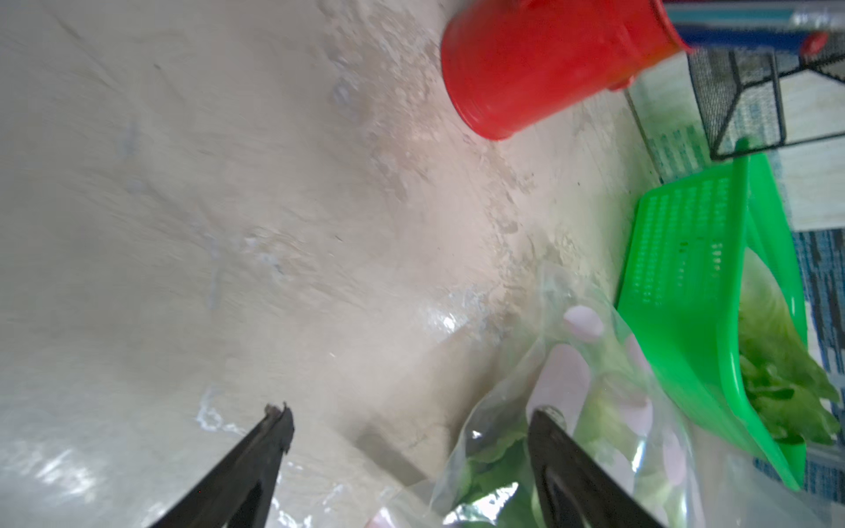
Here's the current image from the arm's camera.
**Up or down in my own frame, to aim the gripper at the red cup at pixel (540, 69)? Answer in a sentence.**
Move up.

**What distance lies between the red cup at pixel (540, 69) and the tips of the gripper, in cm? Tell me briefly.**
17.8 cm away.

